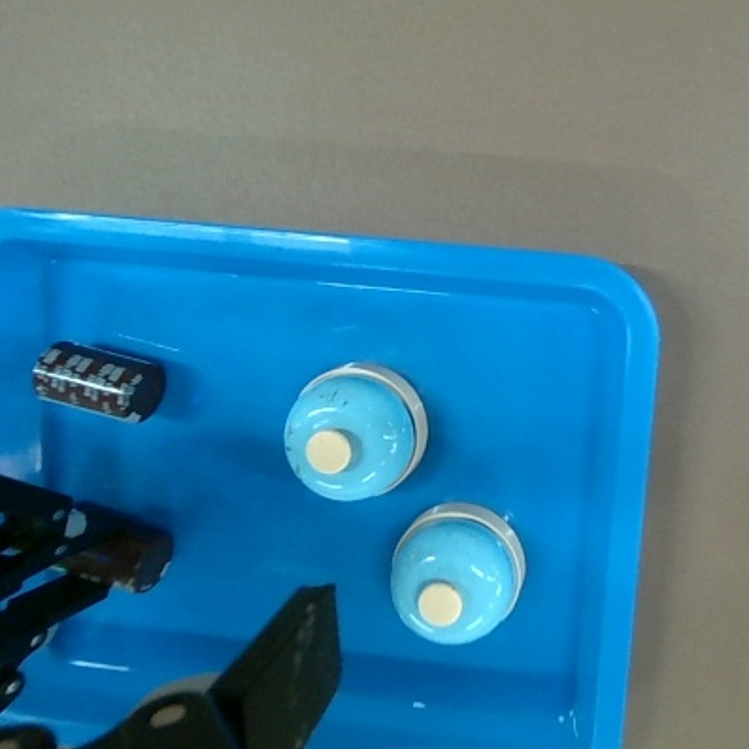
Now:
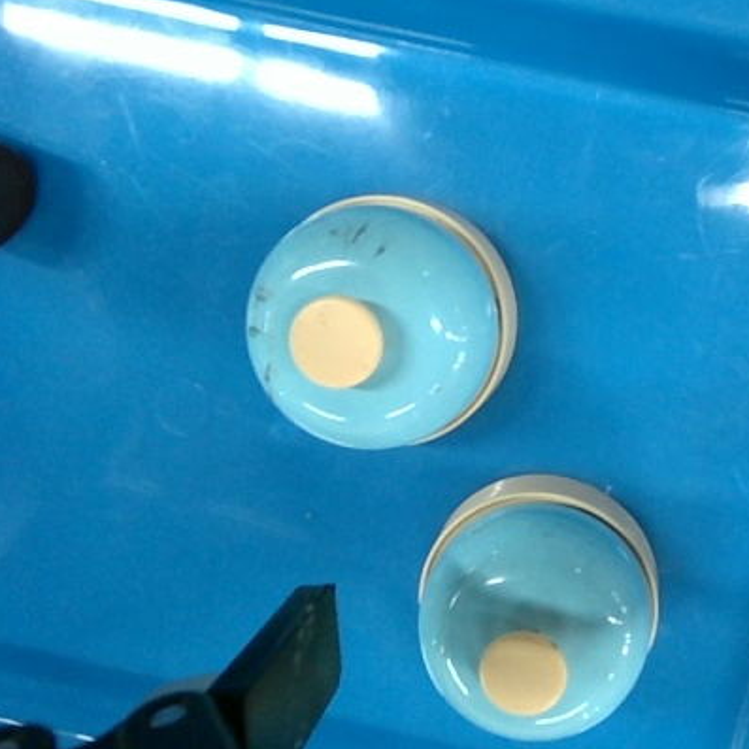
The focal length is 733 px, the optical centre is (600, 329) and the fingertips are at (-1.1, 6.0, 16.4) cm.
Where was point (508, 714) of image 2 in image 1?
[434, 625]
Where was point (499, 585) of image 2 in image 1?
[426, 563]
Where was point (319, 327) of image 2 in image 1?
[319, 445]
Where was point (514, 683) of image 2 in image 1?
[436, 610]
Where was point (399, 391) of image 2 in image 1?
[364, 469]
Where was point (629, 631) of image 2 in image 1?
[499, 581]
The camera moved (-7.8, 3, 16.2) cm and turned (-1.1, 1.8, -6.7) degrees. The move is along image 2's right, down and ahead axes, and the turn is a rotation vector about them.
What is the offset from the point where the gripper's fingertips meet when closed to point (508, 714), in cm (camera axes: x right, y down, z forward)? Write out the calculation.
Same point in image 1: (434, 625)
Lens distortion: small
Without the rotation = (434, 625) rotated by (1.1, -1.8, 6.7) degrees = (378, 588)
Shift in x = 378 - 508 = -130 px
Pixels from centre = 378 - 600 = -222 px
Depth = (focal length * move right - pixels from centre * move ahead) / shift = (733 * (-7.8) - (-222) * 16.2) / (-130) = (-5717.4 - (-3596.4)) / (-130) = -2121 / (-130) = 16.3 cm
Right of the camera = (x - centre x) * depth / focal length = (508 - 600) * 16.3 / 733 = -2.0 cm
Down from the camera = (y - centre y) * depth / focal length = (714 - 329) * 16.3 / 733 = 8.6 cm
Offset = (right, down, depth) - fingertips = (-2.0, 8.6, 16.3) - (-1.1, 6.0, 16.4) = (-0.9, 2.6, -0.1) cm
Would closing now pinch that exact spot? no
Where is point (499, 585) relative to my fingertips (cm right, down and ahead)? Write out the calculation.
Same point in image 1: (426, 563)
Lens distortion: small
Without the rotation = (426, 563) rotated by (1.1, -1.8, 6.7) degrees = (377, 526)
Shift in x = 377 - 499 = -122 px
Pixels from centre = 377 - 600 = -223 px
Depth = (focal length * move right - pixels from centre * move ahead) / shift = (733 * (-7.8) - (-223) * 16.2) / (-122) = (-5717.4 - (-3612.6)) / (-122) = -2104.8 / (-122) = 17.3 cm
Right of the camera = (x - centre x) * depth / focal length = (499 - 600) * 17.3 / 733 = -2.4 cm
Down from the camera = (y - centre y) * depth / focal length = (585 - 329) * 17.3 / 733 = 6.0 cm
Offset = (right, down, depth) - fingertips = (-2.4, 6.0, 17.3) - (-1.1, 6.0, 16.4) = (-1.3, 0.0, 0.9) cm
Would closing now pinch that exact spot? maybe
